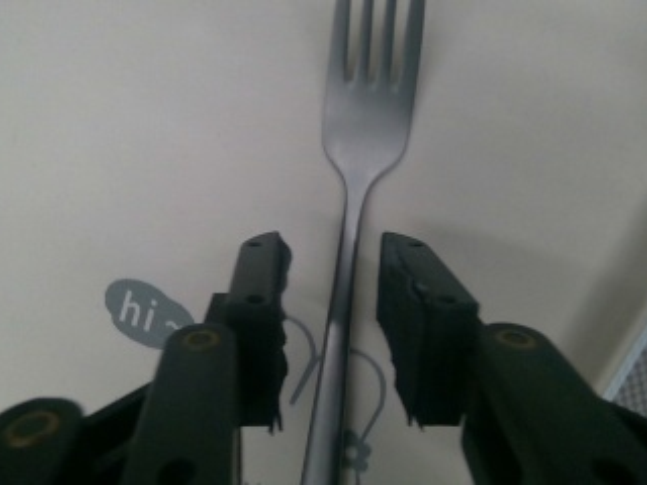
**Of the two, the fork at (350, 251) and the point at (203, 326), which is closest to the camera? Answer in JSON.**
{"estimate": "point at (203, 326)"}

**At what distance from the camera does the point at (635, 346) appear? I need it in cm. Answer in JSON.**
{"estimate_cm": 12.2}

**How far from the camera would you say the point at (102, 241) is? I need it in cm. Answer in JSON.**
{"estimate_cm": 13.5}

**What depth would a depth sensor at the camera report for the point at (565, 249)? I need it in cm. Answer in JSON.**
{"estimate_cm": 12.0}

**How far away from the viewer does the point at (140, 132) sit? I need it in cm. Answer in JSON.**
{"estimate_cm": 13.3}

**Find the real distance, not the image one, between the fork at (350, 251) and the point at (102, 241). I need it in cm. Answer in JSON.**
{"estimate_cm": 7.9}

**please estimate depth for the point at (524, 162)
I need it in cm. Answer in JSON.**
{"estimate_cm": 12.1}

**I'd like the distance from the camera to the point at (312, 114). I need it in cm. Answer in JSON.**
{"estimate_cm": 12.7}

